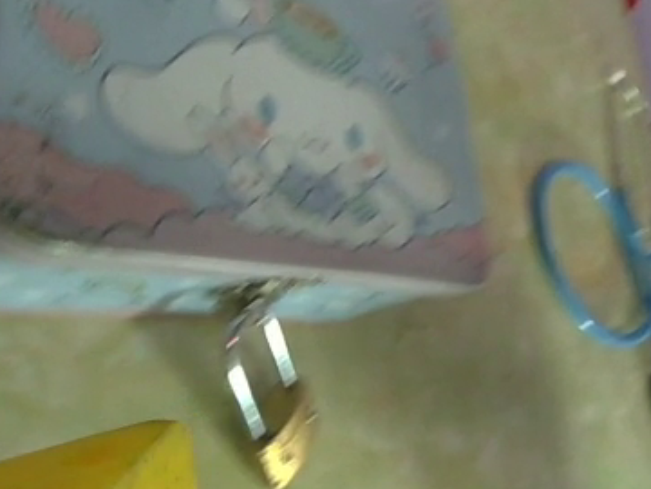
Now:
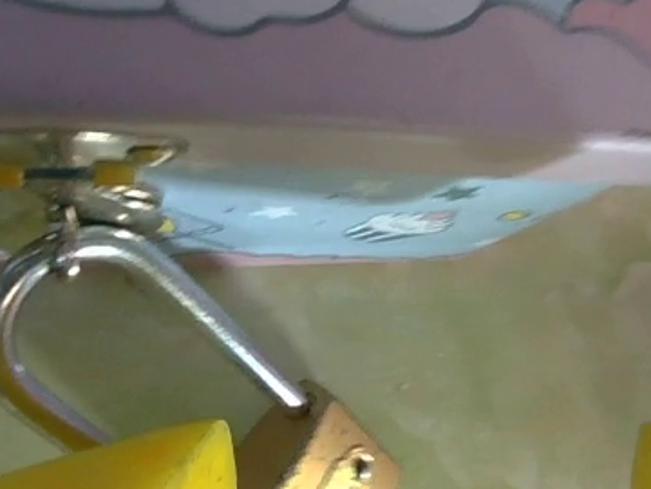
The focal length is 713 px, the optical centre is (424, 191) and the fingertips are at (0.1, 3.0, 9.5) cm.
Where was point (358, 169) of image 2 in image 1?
[360, 289]
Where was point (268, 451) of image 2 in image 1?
[277, 406]
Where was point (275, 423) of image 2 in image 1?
[279, 391]
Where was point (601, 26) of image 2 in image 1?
[441, 242]
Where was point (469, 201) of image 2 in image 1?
[370, 300]
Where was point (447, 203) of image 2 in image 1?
[362, 300]
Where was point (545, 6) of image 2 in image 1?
[426, 236]
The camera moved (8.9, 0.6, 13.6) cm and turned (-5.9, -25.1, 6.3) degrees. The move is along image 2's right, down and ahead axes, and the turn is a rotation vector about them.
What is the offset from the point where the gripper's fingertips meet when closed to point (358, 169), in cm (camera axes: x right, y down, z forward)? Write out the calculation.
Match in image 1: (360, 289)
Lens distortion: small
Without the rotation = (360, 289) rotated by (5.9, 25.1, -6.3) degrees = (690, 206)
Shift in x = 690 - 358 = 332 px
Pixels from centre = 690 - 424 = 266 px
Depth = (focal length * move right - pixels from centre * move ahead) / shift = (713 * 8.9 - 266 * 13.6) / 332 = (6345.7 - 3617.6) / 332 = 2728.1 / 332 = 8.2 cm
Right of the camera = (x - centre x) * depth / focal length = (358 - 424) * 8.2 / 713 = -0.8 cm
Down from the camera = (y - centre y) * depth / focal length = (169 - 191) * 8.2 / 713 = -0.3 cm
From the fingertips = (right, down, depth) - fingertips = (-0.8, -0.3, 8.2) - (0.1, 3.0, 9.5) = (-0.9, -3.3, -1.3) cm
Would closing now pinch that exact spot? no
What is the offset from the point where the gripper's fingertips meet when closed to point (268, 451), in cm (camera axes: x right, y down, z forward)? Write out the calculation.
Match in image 1: (277, 406)
Lens distortion: small
Without the rotation = (277, 406) rotated by (5.9, 25.1, -6.3) degrees = (614, 327)
Shift in x = 614 - 268 = 346 px
Pixels from centre = 614 - 424 = 190 px
Depth = (focal length * move right - pixels from centre * move ahead) / shift = (713 * 8.9 - 190 * 13.6) / 346 = (6345.7 - 2584) / 346 = 3761.7 / 346 = 10.9 cm
Right of the camera = (x - centre x) * depth / focal length = (268 - 424) * 10.9 / 713 = -2.4 cm
Down from the camera = (y - centre y) * depth / focal length = (451 - 191) * 10.9 / 713 = 4.0 cm
From the fingertips = (right, down, depth) - fingertips = (-2.4, 4.0, 10.9) - (0.1, 3.0, 9.5) = (-2.5, 1.0, 1.4) cm
Would closing now pinch that exact spot? maybe
